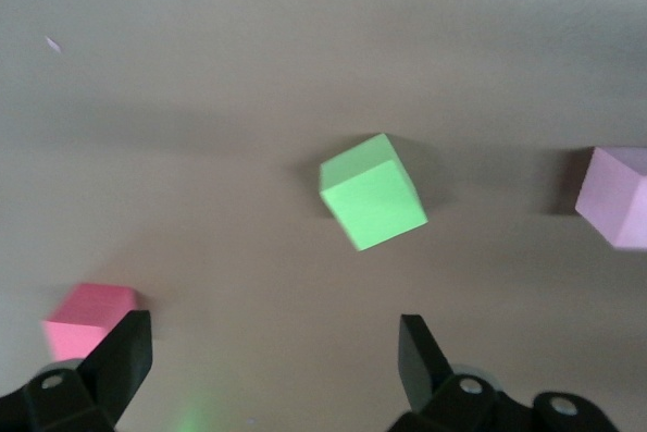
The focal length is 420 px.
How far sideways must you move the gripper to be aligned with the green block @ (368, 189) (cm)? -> 5.9 centimetres right.
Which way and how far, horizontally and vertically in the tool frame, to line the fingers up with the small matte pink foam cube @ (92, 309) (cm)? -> 20.3 centimetres left, 9.7 centimetres down.
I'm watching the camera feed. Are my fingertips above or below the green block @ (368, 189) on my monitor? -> Below.
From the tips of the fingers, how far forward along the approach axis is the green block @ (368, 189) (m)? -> 0.154 metres.
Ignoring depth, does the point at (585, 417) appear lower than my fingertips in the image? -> Yes.
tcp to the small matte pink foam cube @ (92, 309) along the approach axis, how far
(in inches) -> 10.0 inches.
